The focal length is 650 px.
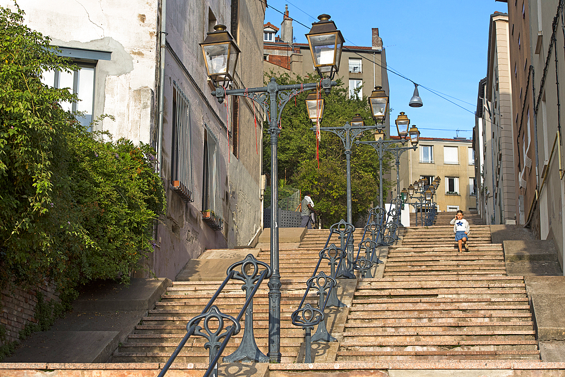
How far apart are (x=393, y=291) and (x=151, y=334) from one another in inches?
155

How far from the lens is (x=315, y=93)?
1441cm

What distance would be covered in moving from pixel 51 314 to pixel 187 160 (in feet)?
20.3

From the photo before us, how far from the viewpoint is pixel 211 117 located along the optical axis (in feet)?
60.0

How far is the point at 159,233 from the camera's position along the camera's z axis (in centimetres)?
1374

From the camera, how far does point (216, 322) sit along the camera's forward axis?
9.93 m

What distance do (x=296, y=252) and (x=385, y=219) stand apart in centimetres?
383

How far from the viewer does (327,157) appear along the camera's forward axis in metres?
34.9

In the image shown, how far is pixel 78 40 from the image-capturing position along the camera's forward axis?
1349 centimetres

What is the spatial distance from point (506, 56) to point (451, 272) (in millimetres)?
17956

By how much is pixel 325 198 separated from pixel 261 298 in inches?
849

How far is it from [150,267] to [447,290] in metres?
5.86

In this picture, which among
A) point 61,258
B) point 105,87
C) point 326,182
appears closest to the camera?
point 61,258

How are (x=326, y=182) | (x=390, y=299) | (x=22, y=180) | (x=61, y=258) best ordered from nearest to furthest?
(x=22, y=180) < (x=61, y=258) < (x=390, y=299) < (x=326, y=182)

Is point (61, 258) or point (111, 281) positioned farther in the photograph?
point (111, 281)

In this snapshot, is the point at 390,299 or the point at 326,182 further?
the point at 326,182

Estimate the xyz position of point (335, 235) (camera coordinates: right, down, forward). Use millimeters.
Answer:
(1473, 1302, 18016)

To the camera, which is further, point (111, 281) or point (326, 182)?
point (326, 182)

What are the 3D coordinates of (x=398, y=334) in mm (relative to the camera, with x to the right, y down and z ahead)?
(1567, 1971, 8812)

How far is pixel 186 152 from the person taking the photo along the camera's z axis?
1525 centimetres

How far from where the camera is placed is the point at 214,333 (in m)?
5.60

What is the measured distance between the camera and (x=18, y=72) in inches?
265

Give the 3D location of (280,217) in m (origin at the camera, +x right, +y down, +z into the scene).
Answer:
(-0.08, 1.14, 26.14)
